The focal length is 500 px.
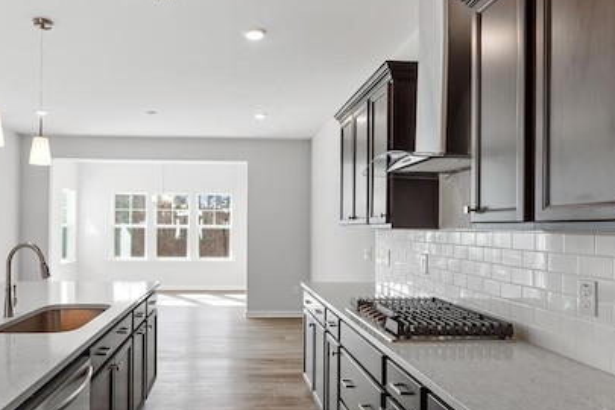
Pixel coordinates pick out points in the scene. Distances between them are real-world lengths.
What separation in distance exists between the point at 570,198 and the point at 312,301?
255 centimetres

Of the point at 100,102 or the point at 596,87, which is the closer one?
the point at 596,87

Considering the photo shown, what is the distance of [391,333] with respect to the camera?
2.20 meters

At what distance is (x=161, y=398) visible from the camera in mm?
3797

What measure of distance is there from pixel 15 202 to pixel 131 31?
186 inches

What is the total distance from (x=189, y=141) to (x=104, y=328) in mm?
5618

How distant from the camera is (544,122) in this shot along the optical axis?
161 centimetres

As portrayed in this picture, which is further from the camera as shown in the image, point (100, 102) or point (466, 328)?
point (100, 102)

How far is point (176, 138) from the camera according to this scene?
292 inches

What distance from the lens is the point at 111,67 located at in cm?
418

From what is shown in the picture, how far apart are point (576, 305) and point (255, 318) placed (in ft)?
19.1

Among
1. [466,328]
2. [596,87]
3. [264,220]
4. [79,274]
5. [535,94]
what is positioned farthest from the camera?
[79,274]

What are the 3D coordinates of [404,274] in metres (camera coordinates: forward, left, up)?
(3.63, -0.67, -0.49)

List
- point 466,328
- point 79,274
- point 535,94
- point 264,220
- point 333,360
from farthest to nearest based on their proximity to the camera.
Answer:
point 79,274, point 264,220, point 333,360, point 466,328, point 535,94

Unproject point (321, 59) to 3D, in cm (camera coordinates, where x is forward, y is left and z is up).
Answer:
(416, -9, 118)

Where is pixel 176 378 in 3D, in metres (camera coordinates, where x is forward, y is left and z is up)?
(4.30, 1.17, -1.55)

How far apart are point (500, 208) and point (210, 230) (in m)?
9.06

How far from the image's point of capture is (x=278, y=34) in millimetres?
3570

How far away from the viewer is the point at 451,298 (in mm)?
2873

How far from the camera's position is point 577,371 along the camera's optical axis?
176cm

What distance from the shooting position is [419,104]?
2.64 metres

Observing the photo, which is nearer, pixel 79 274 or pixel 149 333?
pixel 149 333

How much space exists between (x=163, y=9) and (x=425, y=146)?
184 centimetres
